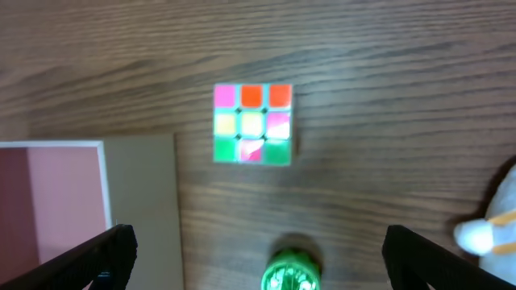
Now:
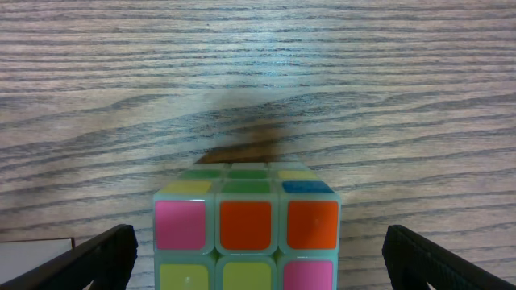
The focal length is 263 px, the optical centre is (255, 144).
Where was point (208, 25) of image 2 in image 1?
[246, 15]
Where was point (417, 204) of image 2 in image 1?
[369, 117]
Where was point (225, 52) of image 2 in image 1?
[254, 29]
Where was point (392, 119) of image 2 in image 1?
[352, 64]
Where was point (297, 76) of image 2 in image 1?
[293, 41]
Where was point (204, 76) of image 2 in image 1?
[243, 43]
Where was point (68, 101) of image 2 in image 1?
[175, 60]
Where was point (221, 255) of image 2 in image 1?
[241, 110]
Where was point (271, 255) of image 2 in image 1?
[261, 111]
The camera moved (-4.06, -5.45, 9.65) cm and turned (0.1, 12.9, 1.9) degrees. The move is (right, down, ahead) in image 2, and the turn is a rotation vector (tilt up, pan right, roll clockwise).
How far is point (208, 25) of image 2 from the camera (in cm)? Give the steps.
In image 1: (246, 15)
Lens distortion: small
Corrected for the turn = (246, 15) rotated by (-0.1, -12.9, -1.9) degrees = (181, 12)
Parallax in x = 181 - 208 = -27 px
Pixels from centre = 181 - 255 = -74 px
Depth = (focal length * move right - pixels from centre * move ahead) / parallax = (263 * (-4.06) - (-74) * 9.65) / (-27) = (-1067.78 - (-714.1)) / (-27) = -353.68 / (-27) = 13.1 cm
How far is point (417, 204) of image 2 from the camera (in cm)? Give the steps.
In image 1: (369, 117)
Lens distortion: small
Corrected for the turn = (369, 117) rotated by (-0.1, -12.9, -1.9) degrees = (303, 117)
Parallax in x = 303 - 417 = -114 px
Pixels from centre = 303 - 255 = 48 px
Depth = (focal length * move right - pixels from centre * move ahead) / parallax = (263 * (-4.06) - 48 * 9.65) / (-114) = (-1067.78 - 463.2) / (-114) = -1530.98 / (-114) = 13.4 cm
